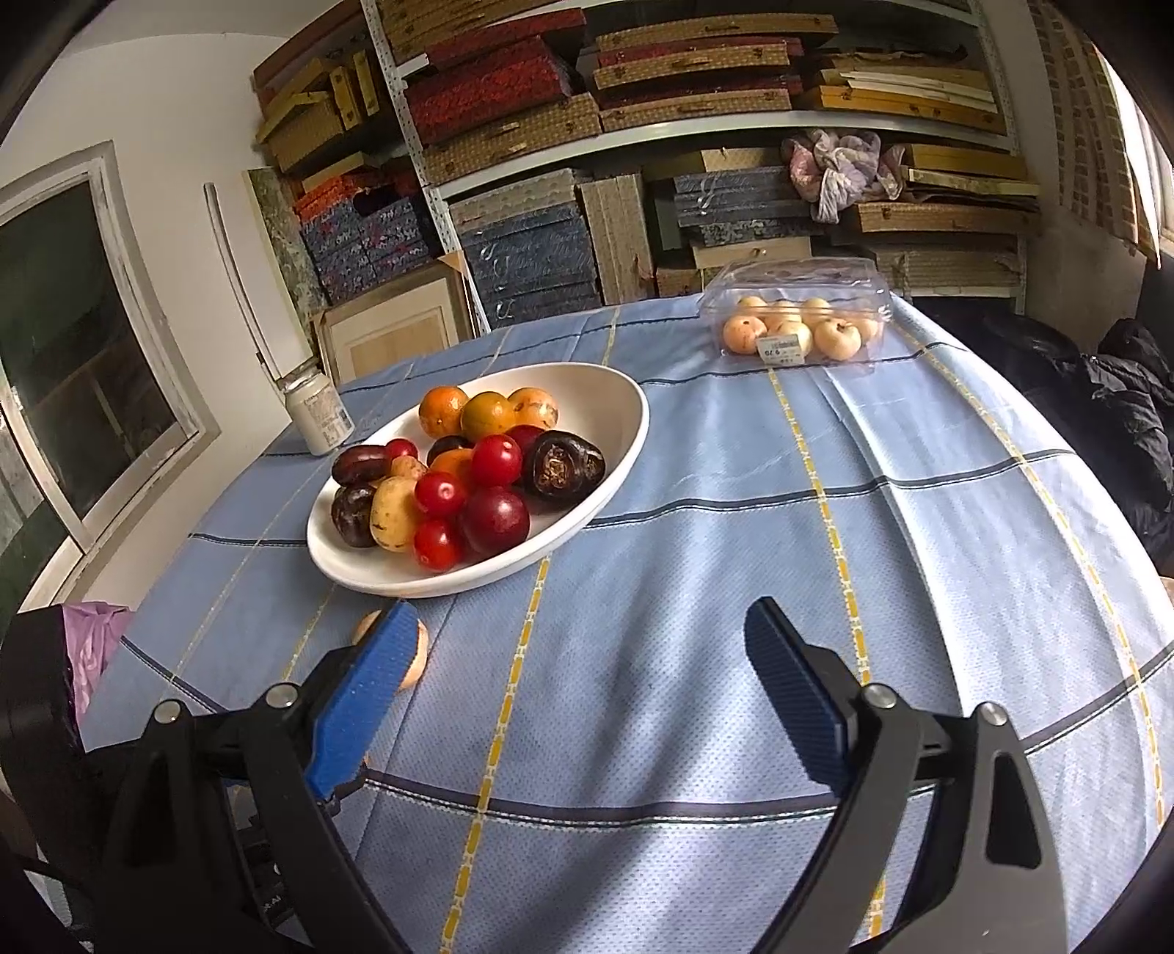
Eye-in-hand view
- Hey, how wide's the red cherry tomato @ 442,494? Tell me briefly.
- Looks like 1.2 inches.
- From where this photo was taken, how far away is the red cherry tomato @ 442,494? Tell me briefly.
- Around 9.4 inches.
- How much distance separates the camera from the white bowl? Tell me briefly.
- It's 13.3 inches away.
